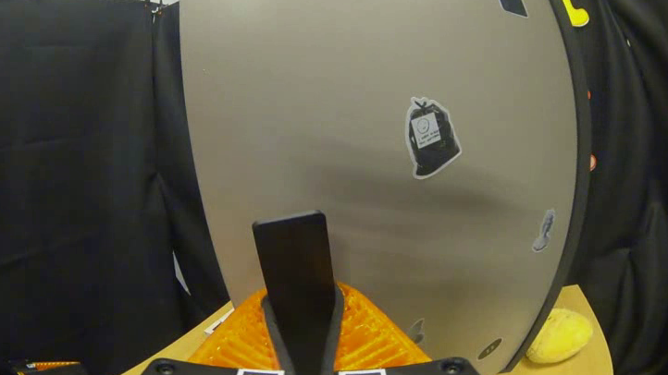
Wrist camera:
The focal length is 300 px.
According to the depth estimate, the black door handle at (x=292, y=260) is 11.5 centimetres from the camera.
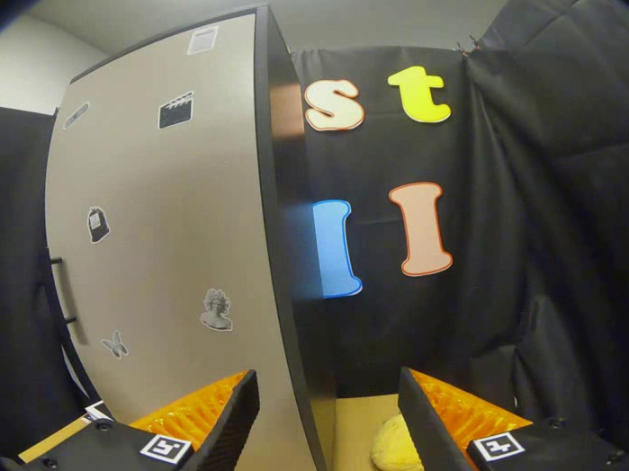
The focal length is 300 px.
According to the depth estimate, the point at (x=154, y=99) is 24.2 centimetres from the camera.
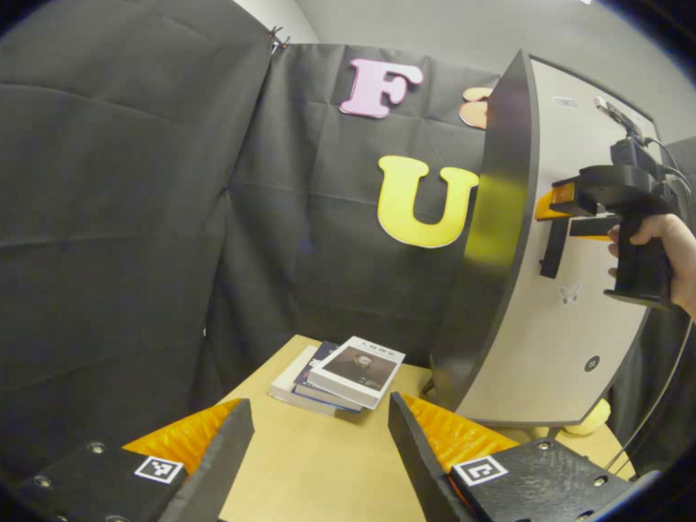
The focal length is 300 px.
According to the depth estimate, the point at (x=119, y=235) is 56.5 centimetres from the camera.
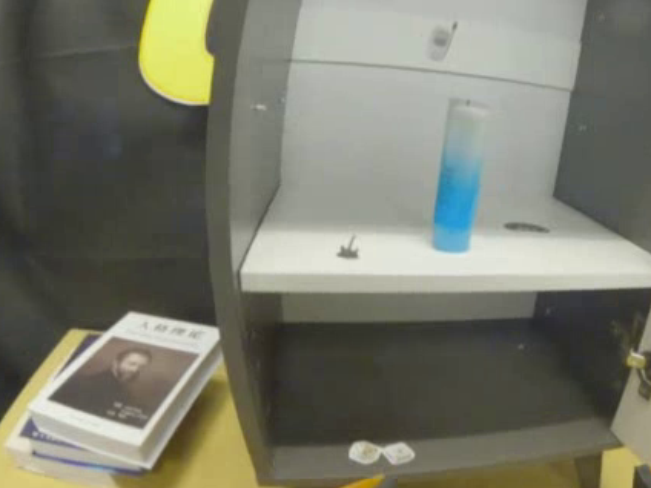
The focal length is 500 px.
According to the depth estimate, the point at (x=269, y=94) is 44.8 centimetres from the camera.
